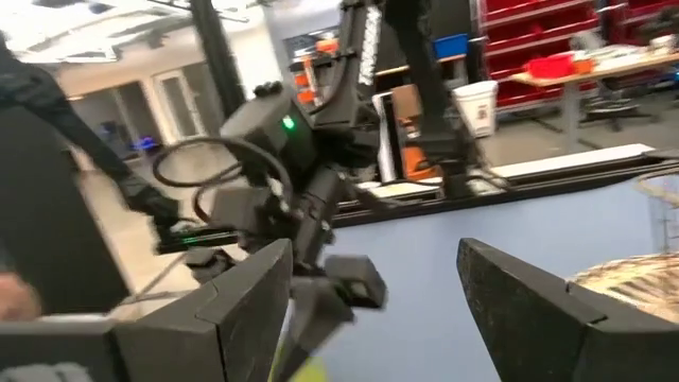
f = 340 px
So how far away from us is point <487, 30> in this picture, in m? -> Its depth is about 3.446 m.
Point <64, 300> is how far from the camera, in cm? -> 175.6 cm from the camera.
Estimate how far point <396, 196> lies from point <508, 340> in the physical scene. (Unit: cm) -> The distance is about 60.5 cm.
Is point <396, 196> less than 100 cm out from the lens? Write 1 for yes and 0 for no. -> 1
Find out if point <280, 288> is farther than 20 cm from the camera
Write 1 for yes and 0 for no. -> 0
